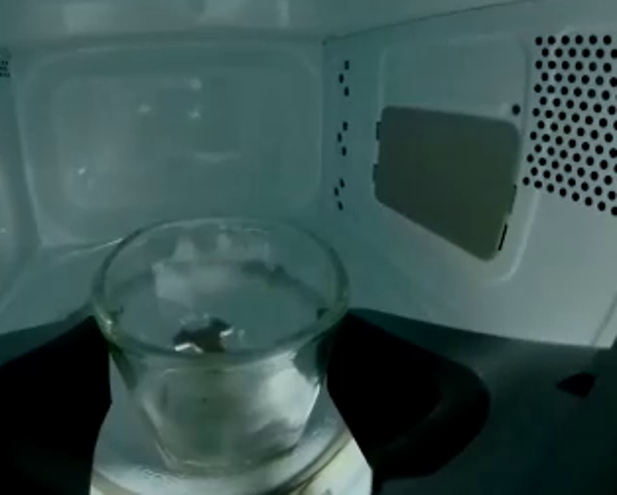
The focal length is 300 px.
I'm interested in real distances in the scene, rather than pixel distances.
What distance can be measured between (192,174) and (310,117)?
0.129 m

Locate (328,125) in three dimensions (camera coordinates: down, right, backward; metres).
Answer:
(-0.116, 0.023, -0.276)

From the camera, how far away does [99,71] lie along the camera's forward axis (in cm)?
18.2

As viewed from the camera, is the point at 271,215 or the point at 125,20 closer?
the point at 125,20

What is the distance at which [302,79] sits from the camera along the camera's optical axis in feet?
0.839

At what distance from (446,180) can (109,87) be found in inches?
10.67

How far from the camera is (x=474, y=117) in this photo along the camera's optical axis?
146 millimetres

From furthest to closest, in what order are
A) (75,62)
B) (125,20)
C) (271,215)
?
(271,215) → (75,62) → (125,20)

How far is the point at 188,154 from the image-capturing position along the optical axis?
0.250 meters

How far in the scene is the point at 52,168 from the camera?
0.203 meters

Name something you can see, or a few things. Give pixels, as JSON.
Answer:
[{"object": "clear glass cup", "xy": [217, 348]}]

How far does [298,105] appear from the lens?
0.266m

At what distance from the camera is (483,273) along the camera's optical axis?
0.163m

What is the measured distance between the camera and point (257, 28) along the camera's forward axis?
194 mm

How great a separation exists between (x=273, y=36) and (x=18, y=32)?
0.688 ft

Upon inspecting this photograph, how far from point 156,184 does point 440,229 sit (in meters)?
0.237

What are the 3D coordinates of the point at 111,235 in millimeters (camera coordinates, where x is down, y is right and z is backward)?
(-4, -191, -254)

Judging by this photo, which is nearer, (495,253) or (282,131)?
(495,253)
